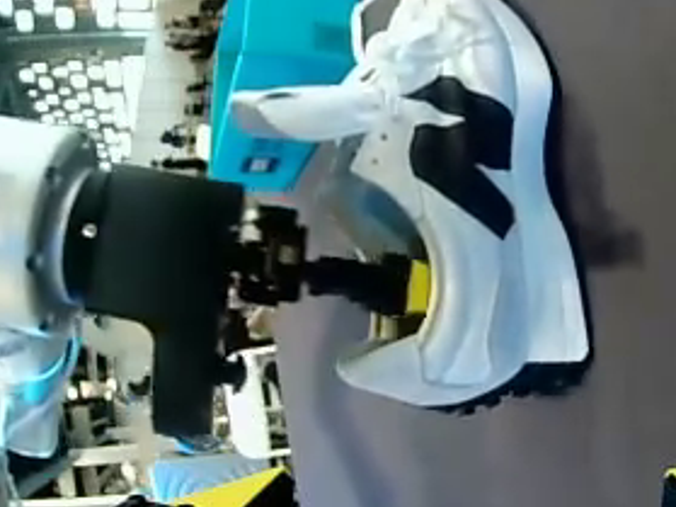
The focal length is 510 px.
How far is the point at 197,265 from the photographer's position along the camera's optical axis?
0.202m

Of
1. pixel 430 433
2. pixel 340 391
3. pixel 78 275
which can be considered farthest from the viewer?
pixel 340 391

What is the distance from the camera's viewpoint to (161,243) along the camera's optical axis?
0.202 meters

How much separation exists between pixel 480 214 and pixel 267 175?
0.586 metres

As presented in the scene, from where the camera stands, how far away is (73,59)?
615.4cm

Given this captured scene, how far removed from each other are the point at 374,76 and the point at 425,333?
0.494 feet

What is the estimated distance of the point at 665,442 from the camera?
192mm

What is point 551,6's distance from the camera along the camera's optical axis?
0.269 meters

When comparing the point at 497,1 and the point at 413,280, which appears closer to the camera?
the point at 413,280

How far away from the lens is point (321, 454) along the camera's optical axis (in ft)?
2.484

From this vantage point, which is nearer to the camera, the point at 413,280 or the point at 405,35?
the point at 413,280

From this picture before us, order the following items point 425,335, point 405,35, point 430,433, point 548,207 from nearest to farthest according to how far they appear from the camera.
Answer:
point 425,335
point 548,207
point 405,35
point 430,433

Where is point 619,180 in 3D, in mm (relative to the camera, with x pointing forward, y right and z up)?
(225, 138, 39)

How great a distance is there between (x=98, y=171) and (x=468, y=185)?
18.0 cm

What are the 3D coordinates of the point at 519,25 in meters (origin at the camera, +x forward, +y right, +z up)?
(0.284, 0.105, 0.146)

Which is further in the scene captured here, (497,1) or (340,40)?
(340,40)

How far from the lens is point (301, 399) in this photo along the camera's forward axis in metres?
0.842

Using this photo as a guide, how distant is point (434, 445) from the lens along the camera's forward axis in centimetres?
41.0

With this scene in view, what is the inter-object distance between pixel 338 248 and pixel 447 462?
0.309 metres

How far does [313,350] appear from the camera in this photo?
0.753m

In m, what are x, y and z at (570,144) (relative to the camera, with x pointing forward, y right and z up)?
(0.258, 0.126, 0.063)

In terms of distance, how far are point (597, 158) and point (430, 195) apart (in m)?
0.092

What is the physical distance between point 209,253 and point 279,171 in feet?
1.947
